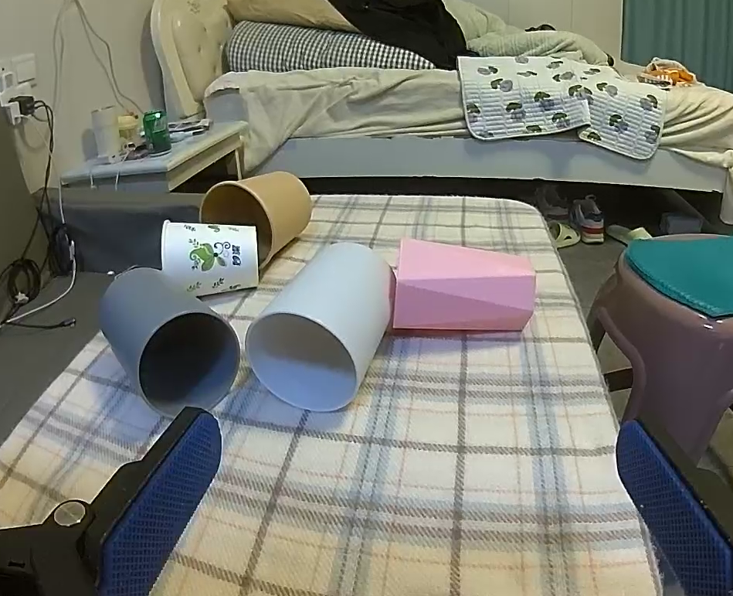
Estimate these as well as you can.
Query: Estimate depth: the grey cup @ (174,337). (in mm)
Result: 338 millimetres
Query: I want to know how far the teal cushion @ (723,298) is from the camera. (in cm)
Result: 42 centimetres
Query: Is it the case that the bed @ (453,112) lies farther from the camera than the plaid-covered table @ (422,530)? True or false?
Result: True
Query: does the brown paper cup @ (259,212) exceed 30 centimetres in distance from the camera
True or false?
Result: True
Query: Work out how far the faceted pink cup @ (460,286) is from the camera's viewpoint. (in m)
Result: 0.31 metres
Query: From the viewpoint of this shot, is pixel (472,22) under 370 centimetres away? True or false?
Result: True
